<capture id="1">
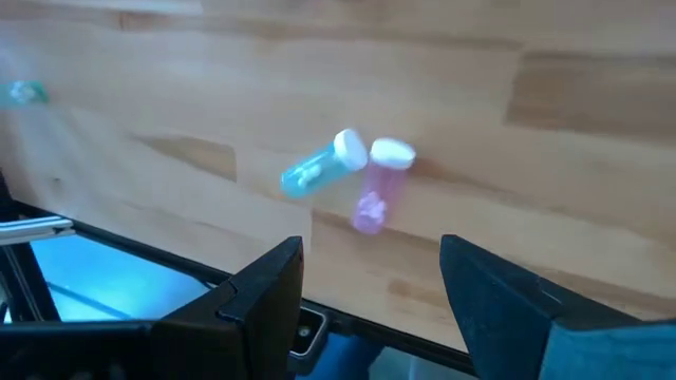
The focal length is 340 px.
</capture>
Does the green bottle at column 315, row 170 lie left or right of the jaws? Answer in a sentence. In the photo, the green bottle at column 315, row 170 is found to the left of the gripper.
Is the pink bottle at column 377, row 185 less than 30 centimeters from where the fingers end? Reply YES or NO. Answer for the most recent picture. YES
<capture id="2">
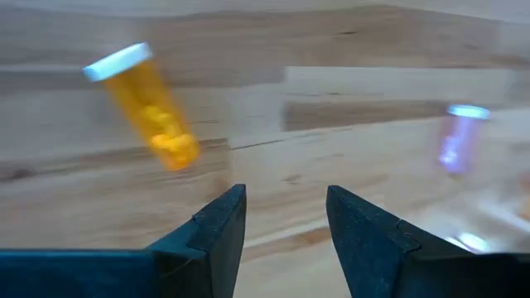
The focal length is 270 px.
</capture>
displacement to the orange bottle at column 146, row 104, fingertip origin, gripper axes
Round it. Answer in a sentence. For the tool tip to get to the orange bottle at column 146, row 104, move it 7 centimeters to the left, 3 centimeters up and 4 centimeters forward.
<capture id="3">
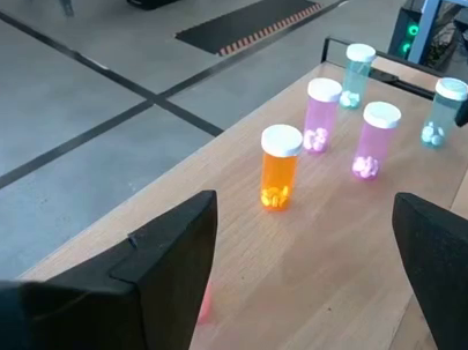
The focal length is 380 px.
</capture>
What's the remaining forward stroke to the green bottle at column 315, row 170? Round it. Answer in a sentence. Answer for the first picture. Along where the gripper points, the separation between its tips and the green bottle at column 315, row 170 is 14 centimeters.
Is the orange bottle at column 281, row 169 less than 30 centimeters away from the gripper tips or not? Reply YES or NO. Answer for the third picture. YES
